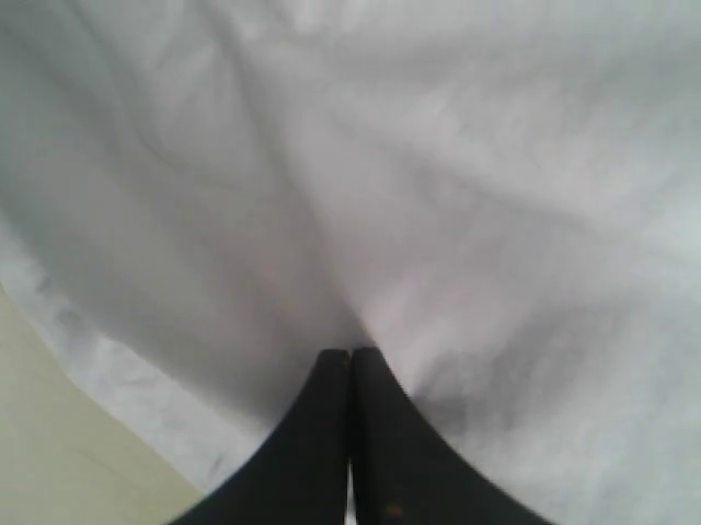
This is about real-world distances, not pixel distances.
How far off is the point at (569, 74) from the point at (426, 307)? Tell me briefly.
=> Approximately 5.0 centimetres.
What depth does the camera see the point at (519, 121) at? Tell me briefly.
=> About 9.6 centimetres.
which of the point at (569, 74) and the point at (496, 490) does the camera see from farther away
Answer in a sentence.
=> I'd go with the point at (569, 74).
